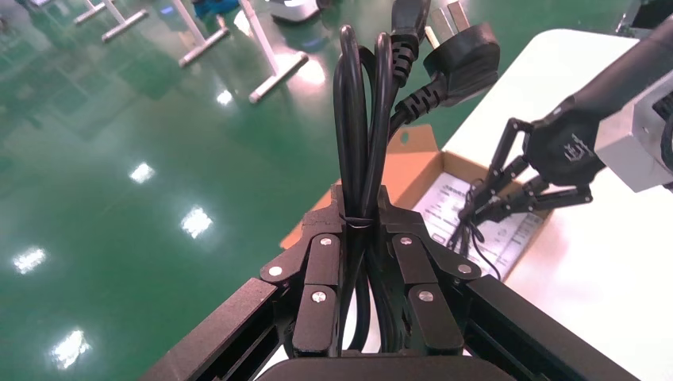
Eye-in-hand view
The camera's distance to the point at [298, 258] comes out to 0.11 m.
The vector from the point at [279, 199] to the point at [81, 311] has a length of 1.01 m.
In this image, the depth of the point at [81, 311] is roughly 1.53 m.
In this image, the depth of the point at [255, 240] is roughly 1.57 m.
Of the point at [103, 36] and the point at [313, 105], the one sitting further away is the point at [103, 36].
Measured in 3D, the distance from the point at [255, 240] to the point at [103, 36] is 2.58 m.
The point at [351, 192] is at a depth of 0.14 m.
